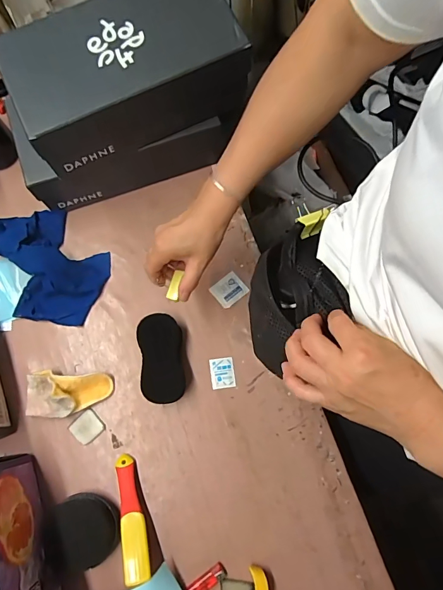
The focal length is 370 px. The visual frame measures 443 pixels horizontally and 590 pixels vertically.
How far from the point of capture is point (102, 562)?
46.9 centimetres

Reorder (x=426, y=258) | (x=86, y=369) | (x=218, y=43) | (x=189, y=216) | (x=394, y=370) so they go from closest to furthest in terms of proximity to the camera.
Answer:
(x=426, y=258), (x=394, y=370), (x=189, y=216), (x=218, y=43), (x=86, y=369)

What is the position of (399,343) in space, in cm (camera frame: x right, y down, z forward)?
(14.9, 4.5, 31.5)

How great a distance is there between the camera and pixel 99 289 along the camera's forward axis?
0.592m

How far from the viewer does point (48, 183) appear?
1.827ft

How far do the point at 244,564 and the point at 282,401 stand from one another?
226mm

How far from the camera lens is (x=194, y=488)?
50.9 centimetres

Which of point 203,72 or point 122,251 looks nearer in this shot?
point 203,72

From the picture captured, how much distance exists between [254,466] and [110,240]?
420 mm

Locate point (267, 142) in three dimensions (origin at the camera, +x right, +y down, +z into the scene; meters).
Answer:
(0.046, -0.152, 0.402)

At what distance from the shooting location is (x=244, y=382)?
21.78 inches

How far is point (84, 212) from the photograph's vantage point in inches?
25.28

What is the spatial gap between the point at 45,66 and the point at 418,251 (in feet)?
1.579

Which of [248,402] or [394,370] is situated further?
[248,402]

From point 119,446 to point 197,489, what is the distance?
0.130m

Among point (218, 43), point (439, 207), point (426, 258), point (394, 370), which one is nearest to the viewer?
point (439, 207)

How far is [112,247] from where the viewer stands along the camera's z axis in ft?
2.027

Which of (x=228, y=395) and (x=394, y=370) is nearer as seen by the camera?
(x=394, y=370)

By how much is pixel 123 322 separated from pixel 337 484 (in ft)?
1.291

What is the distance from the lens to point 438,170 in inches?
8.01

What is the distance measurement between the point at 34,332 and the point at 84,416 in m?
0.155

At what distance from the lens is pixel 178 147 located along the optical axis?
1.929 feet

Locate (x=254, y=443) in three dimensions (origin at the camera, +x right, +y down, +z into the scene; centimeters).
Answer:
(4.8, 22.4, 52.8)
